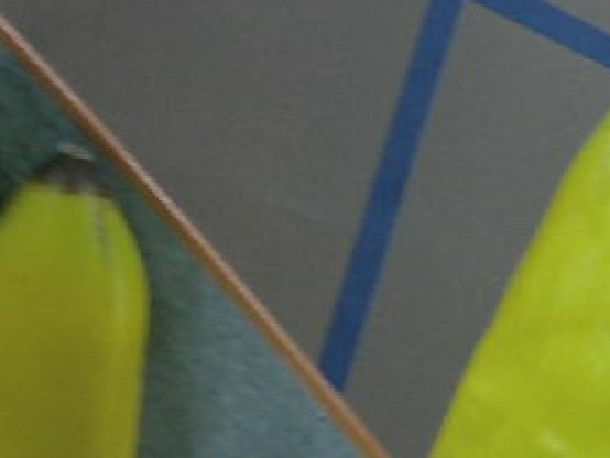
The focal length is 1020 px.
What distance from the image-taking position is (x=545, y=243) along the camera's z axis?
164mm

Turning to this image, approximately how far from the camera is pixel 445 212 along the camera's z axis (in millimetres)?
304

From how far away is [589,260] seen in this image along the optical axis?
0.504 feet

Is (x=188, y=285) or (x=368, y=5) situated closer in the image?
(x=188, y=285)

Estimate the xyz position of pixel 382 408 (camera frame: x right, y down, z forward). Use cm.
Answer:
(2.3, 5.3, 29.8)

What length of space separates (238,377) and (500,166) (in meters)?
0.122

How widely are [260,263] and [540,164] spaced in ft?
0.308

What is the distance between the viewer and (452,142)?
305 millimetres

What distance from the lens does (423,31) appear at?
0.302 meters

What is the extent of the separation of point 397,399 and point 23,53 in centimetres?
15.0

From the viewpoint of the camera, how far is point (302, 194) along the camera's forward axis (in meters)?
0.291

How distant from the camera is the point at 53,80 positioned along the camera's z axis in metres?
0.210

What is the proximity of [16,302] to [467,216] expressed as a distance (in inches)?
6.04

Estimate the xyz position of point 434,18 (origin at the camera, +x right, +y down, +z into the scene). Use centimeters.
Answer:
(3.8, -6.2, 30.3)

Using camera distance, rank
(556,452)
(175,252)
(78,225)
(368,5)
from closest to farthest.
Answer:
(556,452), (78,225), (175,252), (368,5)

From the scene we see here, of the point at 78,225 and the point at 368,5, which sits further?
the point at 368,5

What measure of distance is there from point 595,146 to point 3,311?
0.111m

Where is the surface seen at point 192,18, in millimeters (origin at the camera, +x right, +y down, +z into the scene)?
(-30, -57, 282)

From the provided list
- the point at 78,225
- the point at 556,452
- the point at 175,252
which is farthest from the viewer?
the point at 175,252

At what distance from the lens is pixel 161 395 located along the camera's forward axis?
22.9cm

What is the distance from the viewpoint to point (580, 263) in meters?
0.154

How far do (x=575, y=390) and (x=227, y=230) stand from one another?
0.153 meters
